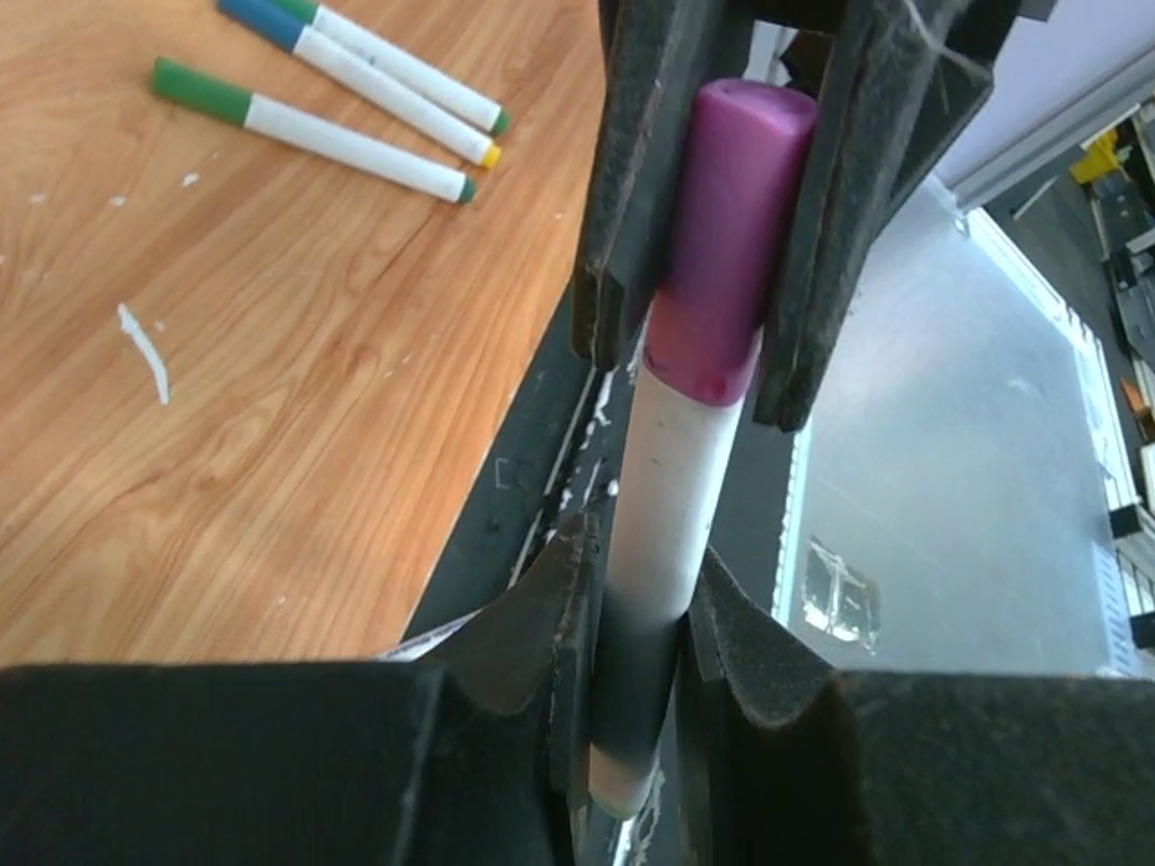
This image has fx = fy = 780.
**Question:** Along whichever side is longest, how long is the purple cap (centimeters)?
**Answer:** 3.3 centimetres

**Question:** Let's figure out how wide the purple cap is. Answer in centimeters.
**Answer:** 1.1 centimetres

